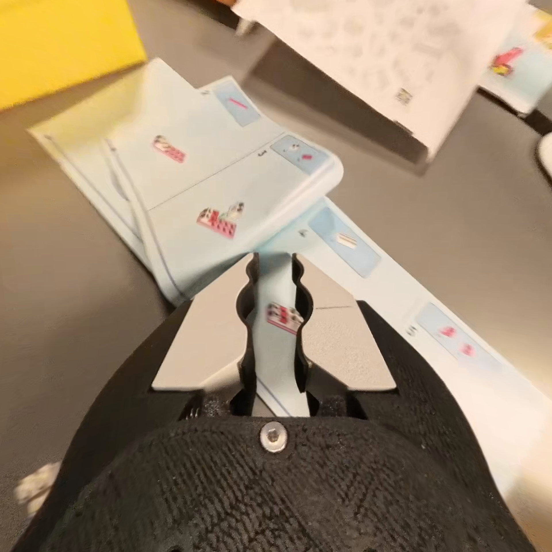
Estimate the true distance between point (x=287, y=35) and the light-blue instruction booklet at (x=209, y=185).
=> approx. 12.6 cm
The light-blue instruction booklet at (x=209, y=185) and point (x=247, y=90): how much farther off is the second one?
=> approx. 3.7 cm
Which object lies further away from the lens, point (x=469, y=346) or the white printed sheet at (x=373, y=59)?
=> the white printed sheet at (x=373, y=59)
